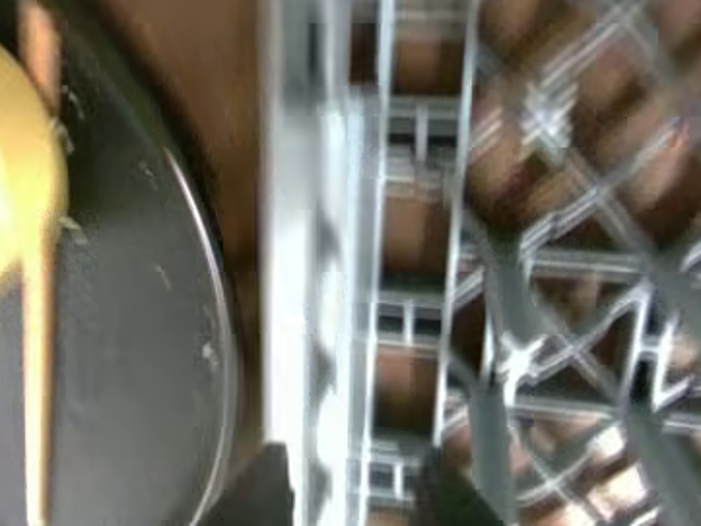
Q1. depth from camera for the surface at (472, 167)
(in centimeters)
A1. 22.0 cm.

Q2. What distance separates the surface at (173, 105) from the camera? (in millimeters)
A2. 238 mm.

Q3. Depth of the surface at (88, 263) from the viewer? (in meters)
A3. 0.264 m.

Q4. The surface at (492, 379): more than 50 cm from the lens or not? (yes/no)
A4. No.

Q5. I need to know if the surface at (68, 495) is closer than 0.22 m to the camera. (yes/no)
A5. No.

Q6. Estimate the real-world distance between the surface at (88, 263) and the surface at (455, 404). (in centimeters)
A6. 16.2 cm.

